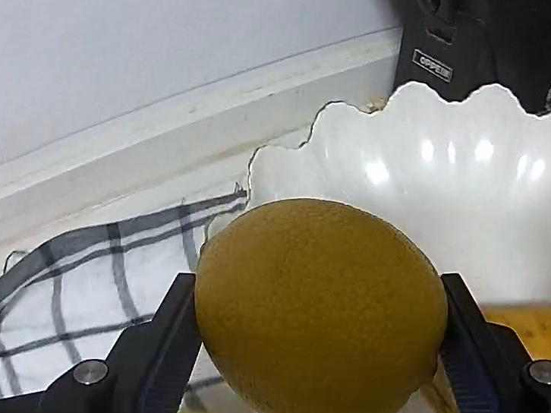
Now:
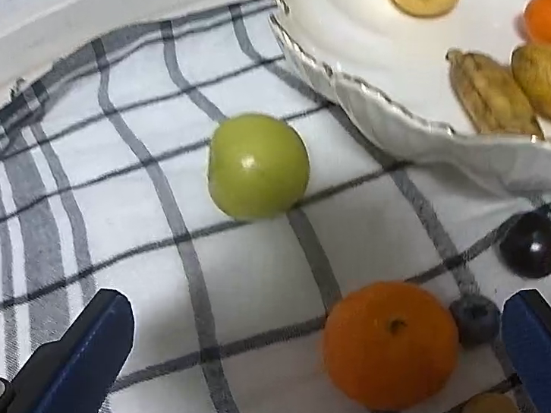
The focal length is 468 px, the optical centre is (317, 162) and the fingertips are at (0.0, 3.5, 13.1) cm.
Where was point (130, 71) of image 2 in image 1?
[80, 287]
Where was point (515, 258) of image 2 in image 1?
out of view
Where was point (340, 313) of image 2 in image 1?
out of view
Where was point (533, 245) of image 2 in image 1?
out of view
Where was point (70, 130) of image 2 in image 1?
[26, 348]
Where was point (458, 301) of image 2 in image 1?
out of view
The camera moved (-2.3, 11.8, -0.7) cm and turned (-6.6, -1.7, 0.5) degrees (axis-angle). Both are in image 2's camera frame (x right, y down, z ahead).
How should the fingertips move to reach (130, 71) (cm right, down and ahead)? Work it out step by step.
Match in image 1: (80, 287)
Lens distortion: too large to triangulate
Depth by eye ~ 31.3 cm
Right of the camera ~ -13.4 cm
Down from the camera ~ -6.5 cm
Offset = (right, down, depth) - fingertips = (-13.4, -6.5, 31.3) - (0.0, 3.5, 13.1) = (-13.4, -10.0, 18.2) cm
Between the fingers? no
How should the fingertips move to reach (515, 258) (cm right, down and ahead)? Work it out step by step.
Match in image 1: out of view, so can't triangulate
Depth by eye ~ 17.9 cm
Right of the camera ~ 8.2 cm
Down from the camera ~ 4.0 cm
Offset = (right, down, depth) - fingertips = (8.2, 4.0, 17.9) - (0.0, 3.5, 13.1) = (8.2, 0.5, 4.8) cm
Between the fingers? no
